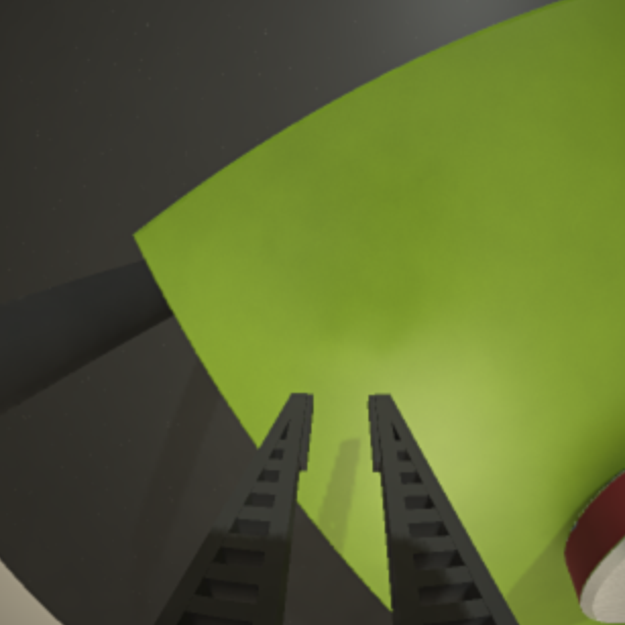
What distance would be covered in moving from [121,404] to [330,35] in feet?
4.288

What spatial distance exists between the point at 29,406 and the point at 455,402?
1.888 meters

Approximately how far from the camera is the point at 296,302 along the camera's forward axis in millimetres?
122

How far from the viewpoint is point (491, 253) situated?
0.106 m

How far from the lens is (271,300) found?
12.4 centimetres

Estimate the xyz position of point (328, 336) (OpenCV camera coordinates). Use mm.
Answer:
(5, 8, 123)

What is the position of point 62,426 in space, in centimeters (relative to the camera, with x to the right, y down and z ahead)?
(-104.9, 48.4, 140.1)

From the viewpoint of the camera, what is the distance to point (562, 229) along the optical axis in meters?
0.099

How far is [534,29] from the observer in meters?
0.083

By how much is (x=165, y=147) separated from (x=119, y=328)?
77.1 centimetres

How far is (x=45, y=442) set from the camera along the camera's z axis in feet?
4.832

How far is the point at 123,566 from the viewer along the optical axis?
64.60 inches

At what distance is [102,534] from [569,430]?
213.4 centimetres

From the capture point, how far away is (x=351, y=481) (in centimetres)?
13.7

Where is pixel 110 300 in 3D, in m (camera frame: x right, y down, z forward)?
(-0.217, -0.011, 0.392)

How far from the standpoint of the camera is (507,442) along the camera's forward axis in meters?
0.121
